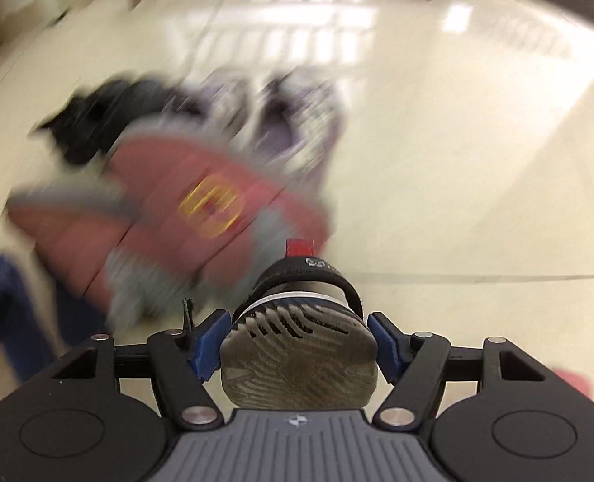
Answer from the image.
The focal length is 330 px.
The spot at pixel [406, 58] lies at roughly 19 in from the camera.
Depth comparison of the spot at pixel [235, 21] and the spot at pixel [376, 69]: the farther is the spot at pixel [235, 21].
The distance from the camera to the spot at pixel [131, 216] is 10 in.
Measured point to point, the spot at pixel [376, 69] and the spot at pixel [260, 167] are 13 in apart.
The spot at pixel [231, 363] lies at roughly 4 in from the camera.
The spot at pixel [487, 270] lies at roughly 13 in from the camera.
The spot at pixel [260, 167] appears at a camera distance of 10 in.
